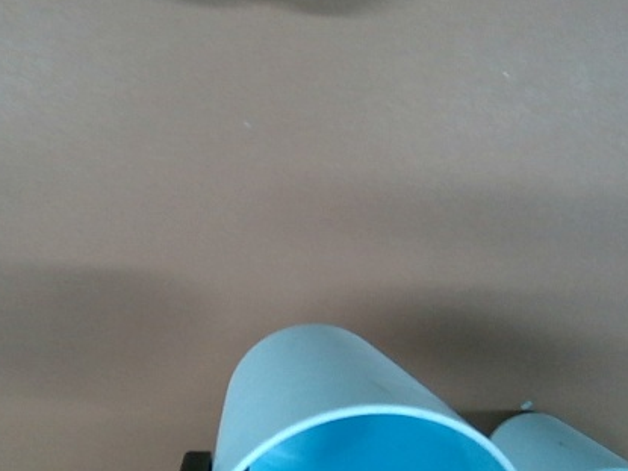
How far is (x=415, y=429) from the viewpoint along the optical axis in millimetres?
193

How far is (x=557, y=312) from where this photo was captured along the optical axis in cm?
37.0

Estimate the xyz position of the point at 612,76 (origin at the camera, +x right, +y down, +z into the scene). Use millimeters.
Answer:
(163, -87, 350)

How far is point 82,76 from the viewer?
30.8 centimetres

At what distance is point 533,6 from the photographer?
336 mm

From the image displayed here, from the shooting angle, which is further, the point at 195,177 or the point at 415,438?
the point at 195,177

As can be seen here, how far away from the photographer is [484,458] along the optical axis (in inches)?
5.69

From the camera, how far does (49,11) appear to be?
0.987 feet

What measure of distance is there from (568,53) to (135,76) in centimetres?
23.5

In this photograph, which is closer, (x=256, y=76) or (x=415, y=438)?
(x=415, y=438)

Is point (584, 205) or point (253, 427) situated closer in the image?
point (253, 427)

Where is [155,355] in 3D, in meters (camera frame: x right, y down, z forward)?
(-0.095, 0.071, 0.339)

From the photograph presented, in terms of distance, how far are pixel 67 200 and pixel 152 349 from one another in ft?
0.324

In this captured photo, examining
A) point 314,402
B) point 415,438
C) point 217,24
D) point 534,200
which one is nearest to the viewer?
point 314,402

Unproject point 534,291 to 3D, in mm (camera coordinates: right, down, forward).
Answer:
(132, 34, 366)

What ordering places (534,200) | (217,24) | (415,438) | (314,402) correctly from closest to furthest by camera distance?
(314,402), (415,438), (217,24), (534,200)

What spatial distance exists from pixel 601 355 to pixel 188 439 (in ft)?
0.865

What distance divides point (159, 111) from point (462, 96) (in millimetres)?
166

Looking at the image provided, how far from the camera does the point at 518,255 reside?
361mm

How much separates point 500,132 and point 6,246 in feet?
0.936

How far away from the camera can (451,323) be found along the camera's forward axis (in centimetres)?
36.2

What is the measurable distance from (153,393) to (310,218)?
14.2 cm

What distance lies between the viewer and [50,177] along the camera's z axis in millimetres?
314
